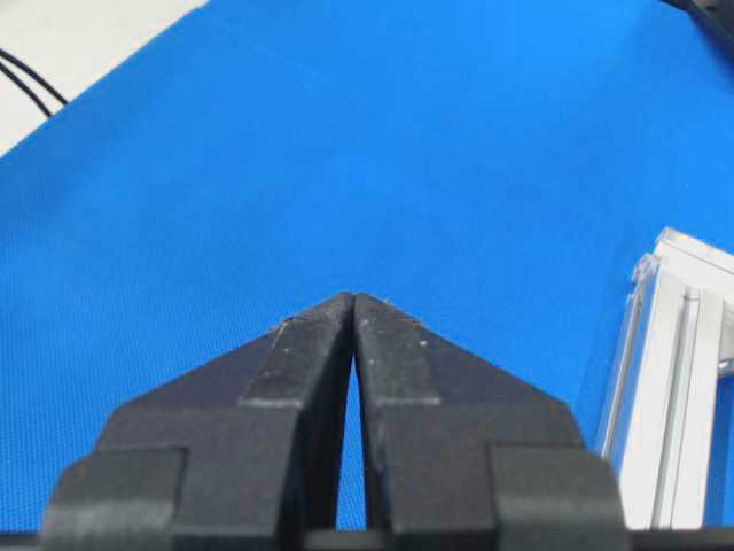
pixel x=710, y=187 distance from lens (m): 0.37
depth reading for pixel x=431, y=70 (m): 0.39
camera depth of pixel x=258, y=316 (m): 0.27
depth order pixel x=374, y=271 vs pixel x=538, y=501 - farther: pixel x=374, y=271
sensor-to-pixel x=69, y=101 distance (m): 0.35
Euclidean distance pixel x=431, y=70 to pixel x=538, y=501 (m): 0.35
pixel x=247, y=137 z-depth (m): 0.34
